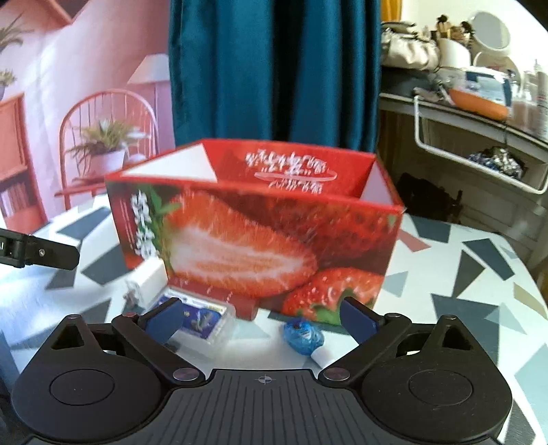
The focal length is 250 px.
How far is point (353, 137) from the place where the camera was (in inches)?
20.04

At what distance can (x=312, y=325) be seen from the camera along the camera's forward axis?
21.8cm

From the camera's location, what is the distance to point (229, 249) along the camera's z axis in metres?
0.231

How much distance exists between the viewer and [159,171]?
0.330 m

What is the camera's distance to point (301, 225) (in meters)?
0.196

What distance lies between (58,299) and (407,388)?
35.9cm

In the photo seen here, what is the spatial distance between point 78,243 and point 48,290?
125 millimetres

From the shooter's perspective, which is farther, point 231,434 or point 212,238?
point 212,238

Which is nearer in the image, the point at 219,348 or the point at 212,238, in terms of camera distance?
the point at 219,348

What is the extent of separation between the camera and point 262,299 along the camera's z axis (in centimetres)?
24.8

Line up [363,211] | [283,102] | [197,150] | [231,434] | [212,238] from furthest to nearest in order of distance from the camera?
[283,102]
[197,150]
[212,238]
[363,211]
[231,434]

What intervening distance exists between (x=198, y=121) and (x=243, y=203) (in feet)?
1.449

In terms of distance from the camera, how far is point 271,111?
49.6cm

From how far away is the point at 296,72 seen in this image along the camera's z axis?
444 millimetres

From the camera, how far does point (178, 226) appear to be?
239 mm

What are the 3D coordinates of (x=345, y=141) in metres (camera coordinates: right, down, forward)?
(0.183, -0.216, 0.518)

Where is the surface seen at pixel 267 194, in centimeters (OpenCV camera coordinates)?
(0.4, -3.4, 19.4)

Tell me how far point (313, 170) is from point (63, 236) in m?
0.472

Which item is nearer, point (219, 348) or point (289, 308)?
point (219, 348)

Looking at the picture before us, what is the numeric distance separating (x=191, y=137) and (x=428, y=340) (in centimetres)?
62.7

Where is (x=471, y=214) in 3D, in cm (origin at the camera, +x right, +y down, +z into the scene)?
(83.2, -10.1, 76.8)

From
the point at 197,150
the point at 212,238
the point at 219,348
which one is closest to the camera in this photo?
the point at 219,348

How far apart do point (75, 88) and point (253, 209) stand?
0.950 meters
